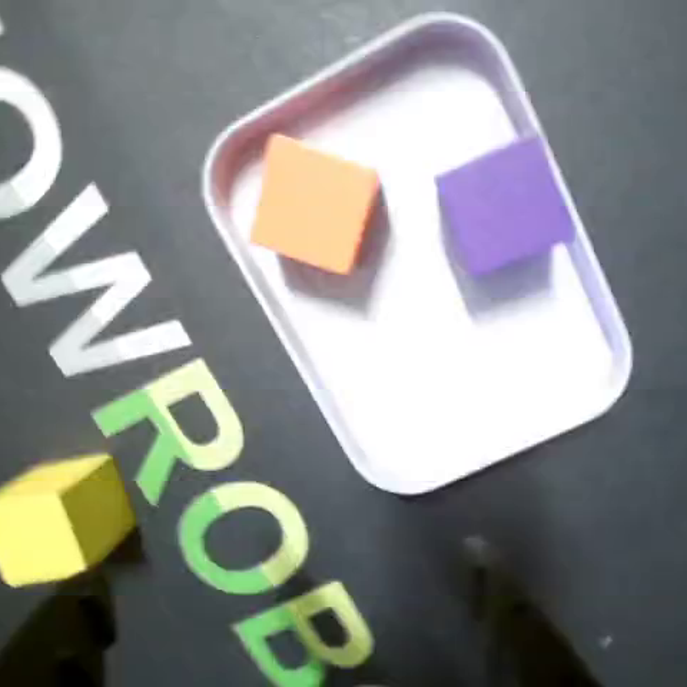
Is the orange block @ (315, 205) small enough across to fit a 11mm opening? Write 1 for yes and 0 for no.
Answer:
0
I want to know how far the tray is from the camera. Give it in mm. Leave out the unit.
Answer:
140
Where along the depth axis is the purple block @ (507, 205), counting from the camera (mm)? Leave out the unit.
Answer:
104
